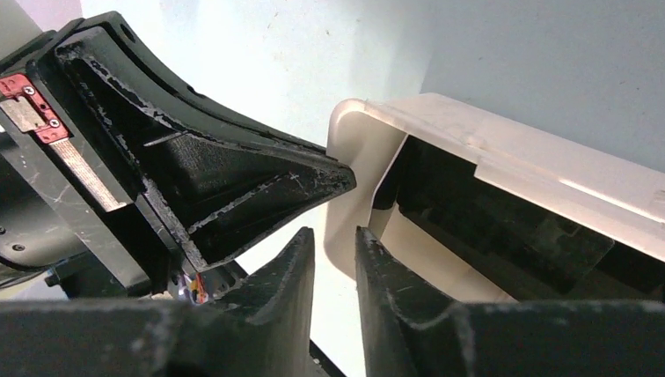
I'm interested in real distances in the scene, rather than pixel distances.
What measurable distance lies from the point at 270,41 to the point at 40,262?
0.627ft

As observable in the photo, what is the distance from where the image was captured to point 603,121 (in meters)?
0.152

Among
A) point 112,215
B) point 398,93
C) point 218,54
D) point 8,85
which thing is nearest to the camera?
point 8,85

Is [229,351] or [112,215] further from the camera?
[112,215]

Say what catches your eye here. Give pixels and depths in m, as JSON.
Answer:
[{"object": "red screwed plate", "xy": [26, 99], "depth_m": 0.102}]

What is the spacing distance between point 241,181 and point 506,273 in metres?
0.139

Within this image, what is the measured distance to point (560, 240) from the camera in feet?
0.555

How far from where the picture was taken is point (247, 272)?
1.385ft

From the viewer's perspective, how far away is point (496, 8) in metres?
0.163

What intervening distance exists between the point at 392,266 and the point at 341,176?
0.078 m

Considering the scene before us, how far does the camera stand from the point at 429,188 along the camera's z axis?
20.4 centimetres

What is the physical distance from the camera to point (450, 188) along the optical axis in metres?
0.196

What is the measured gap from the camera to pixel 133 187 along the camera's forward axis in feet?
0.425

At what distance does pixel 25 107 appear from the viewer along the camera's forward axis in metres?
0.103

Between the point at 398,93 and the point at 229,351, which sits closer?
the point at 229,351

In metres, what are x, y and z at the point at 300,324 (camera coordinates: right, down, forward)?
(-0.008, 0.036, 0.099)

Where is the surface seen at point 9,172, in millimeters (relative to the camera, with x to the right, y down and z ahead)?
(-110, -5, 128)

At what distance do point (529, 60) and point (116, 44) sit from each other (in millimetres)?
162
